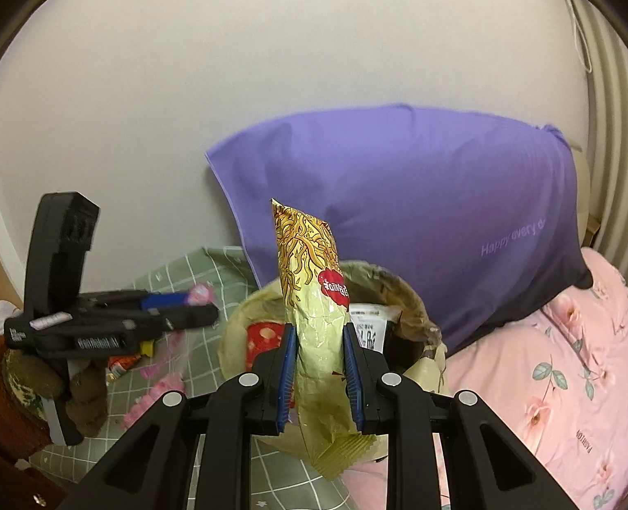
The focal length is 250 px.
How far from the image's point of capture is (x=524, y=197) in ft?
1.389

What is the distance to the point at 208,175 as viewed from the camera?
389 millimetres

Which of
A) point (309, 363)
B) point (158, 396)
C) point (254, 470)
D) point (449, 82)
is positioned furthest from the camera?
point (449, 82)

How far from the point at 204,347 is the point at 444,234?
0.434 m

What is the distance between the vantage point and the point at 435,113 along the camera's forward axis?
0.386 m

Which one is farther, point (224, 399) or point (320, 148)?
point (320, 148)

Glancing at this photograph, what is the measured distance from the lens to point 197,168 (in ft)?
1.235

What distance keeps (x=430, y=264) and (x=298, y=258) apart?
0.341 m

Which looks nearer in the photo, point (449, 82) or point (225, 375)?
point (225, 375)

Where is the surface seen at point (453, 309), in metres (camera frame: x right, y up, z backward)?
(0.287, -0.110, -0.455)

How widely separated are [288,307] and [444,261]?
0.380 m

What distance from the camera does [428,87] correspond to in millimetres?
406

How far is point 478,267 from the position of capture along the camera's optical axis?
444 mm

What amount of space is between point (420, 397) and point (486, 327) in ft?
1.908

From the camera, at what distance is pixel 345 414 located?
0.308 ft

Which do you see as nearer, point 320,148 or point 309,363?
point 309,363

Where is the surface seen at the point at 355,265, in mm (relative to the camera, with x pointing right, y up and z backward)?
(46, -12, -280)

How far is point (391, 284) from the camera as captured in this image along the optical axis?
24.9cm

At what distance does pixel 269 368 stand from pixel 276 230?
0.087 m

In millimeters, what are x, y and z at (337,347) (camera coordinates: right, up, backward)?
(10, -41, -107)

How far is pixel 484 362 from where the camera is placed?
0.414 metres

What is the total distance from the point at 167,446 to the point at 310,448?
0.217 ft

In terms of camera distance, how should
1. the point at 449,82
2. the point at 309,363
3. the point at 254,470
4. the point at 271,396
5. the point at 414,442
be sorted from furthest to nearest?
1. the point at 449,82
2. the point at 254,470
3. the point at 309,363
4. the point at 271,396
5. the point at 414,442
